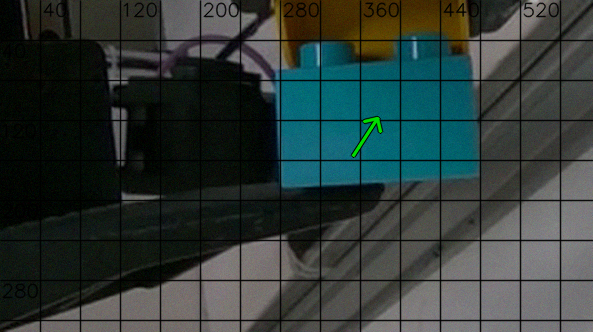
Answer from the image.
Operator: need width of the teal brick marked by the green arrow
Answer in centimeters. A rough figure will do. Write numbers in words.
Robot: two centimetres
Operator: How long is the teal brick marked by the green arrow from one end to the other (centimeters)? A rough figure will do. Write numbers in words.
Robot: three centimetres
